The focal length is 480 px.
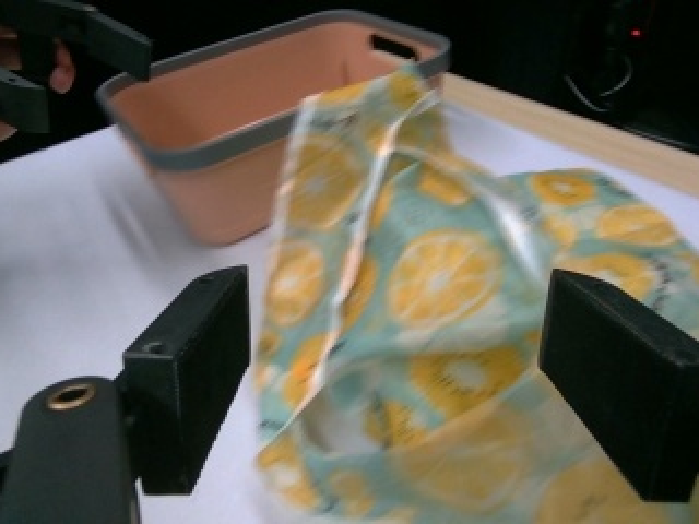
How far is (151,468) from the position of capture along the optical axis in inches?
2.61

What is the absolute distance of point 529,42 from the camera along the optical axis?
137.7cm

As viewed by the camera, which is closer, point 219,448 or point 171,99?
point 219,448

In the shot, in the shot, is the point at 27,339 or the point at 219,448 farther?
the point at 27,339

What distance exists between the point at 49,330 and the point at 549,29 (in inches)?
56.22

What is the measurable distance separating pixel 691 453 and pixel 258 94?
0.50 meters

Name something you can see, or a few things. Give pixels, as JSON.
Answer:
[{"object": "bag", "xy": [400, 284]}]

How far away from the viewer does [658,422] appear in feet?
0.22

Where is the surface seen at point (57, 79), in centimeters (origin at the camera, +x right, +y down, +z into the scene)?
(-17.6, -11.1, 28.5)

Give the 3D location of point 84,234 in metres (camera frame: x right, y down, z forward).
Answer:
(-0.227, -0.024, 0.405)

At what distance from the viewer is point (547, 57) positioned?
135.6cm

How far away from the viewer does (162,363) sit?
0.210 ft

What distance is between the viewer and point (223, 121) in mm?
486

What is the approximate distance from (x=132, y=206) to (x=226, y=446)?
0.876ft

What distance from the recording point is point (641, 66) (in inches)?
56.63

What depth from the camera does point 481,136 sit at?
45.7cm

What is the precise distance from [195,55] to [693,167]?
464mm

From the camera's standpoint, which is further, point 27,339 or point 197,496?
point 27,339
